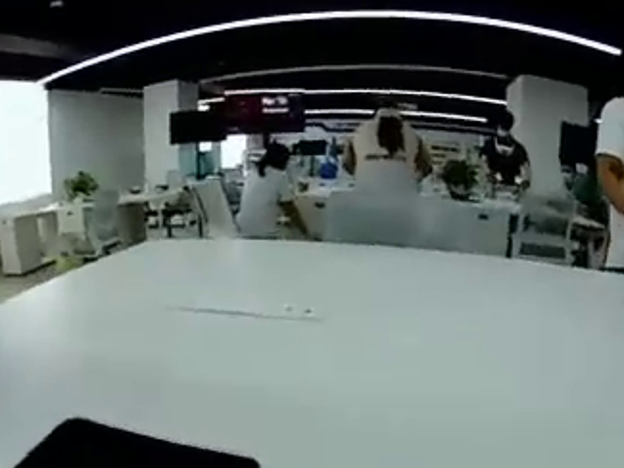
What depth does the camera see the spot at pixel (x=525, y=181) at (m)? Looking through the camera, the spot at pixel (x=525, y=181) is about 3.936 m away.
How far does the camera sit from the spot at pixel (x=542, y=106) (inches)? The distance from the camera to the spot at pixel (x=542, y=106) is 191.6 in.
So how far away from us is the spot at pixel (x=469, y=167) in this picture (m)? The spot at pixel (x=469, y=167) sits 3.313 m from the camera.
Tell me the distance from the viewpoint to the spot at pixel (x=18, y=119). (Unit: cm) The spot at pixel (x=18, y=119) appears at a camera distance of 432.0 cm.
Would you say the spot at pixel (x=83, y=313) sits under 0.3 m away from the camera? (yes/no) No.
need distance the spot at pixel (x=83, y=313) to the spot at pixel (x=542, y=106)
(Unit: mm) The distance of the spot at pixel (x=83, y=313) from the spot at pixel (x=542, y=106) is about 5936 mm.
